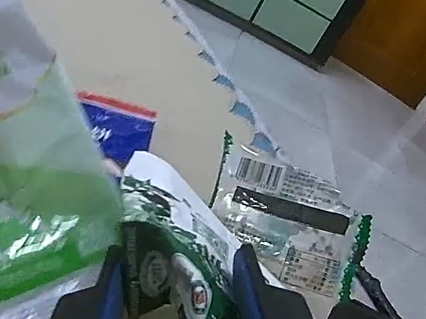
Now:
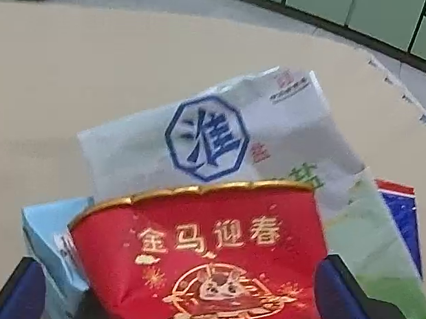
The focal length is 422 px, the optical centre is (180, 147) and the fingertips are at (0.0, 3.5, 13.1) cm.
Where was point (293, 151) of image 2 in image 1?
out of view
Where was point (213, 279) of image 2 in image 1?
out of view
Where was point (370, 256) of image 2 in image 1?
[53, 147]
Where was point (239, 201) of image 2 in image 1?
out of view
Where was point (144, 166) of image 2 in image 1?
out of view
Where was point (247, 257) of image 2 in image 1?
out of view
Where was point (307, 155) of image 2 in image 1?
out of view
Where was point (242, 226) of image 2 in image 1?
out of view
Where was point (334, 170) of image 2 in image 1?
[22, 58]
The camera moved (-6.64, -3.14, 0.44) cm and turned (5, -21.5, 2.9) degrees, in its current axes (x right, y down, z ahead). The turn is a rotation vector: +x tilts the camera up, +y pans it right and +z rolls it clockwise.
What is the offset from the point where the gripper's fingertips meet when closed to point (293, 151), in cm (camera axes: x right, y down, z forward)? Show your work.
Match in image 1: out of view, so can't triangulate
Depth ≈ 16.9 cm
Right of the camera = (x - centre x) · depth / focal length = (293 - 180) · 16.9 / 422 = 4.5 cm
Down from the camera = (y - centre y) · depth / focal length = (151 - 147) · 16.9 / 422 = 0.2 cm
Offset = (right, down, depth) - fingertips = (4.5, 0.2, 16.9) - (0.0, 3.5, 13.1) = (4.5, -3.3, 3.8) cm
Between the fingers? no
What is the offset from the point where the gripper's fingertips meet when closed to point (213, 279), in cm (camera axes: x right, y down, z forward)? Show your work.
Match in image 1: out of view, so can't triangulate
Depth ≈ 12.8 cm
Right of the camera ≈ 1.0 cm
Down from the camera ≈ 4.2 cm
Offset = (right, down, depth) - fingertips = (1.0, 4.2, 12.8) - (0.0, 3.5, 13.1) = (1.0, 0.7, -0.3) cm
Between the fingers? yes
